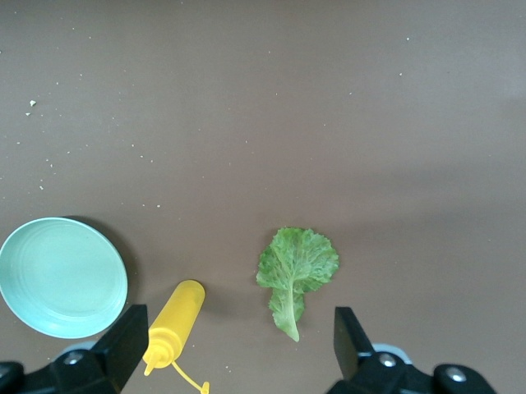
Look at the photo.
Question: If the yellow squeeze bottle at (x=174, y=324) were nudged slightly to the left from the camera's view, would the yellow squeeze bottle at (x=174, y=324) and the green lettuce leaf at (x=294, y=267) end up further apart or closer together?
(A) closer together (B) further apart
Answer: (B)

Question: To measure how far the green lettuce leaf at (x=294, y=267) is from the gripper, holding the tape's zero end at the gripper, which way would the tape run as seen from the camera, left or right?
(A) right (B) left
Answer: (A)

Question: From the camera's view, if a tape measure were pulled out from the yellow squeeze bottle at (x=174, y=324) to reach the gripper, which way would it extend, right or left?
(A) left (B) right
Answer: (B)

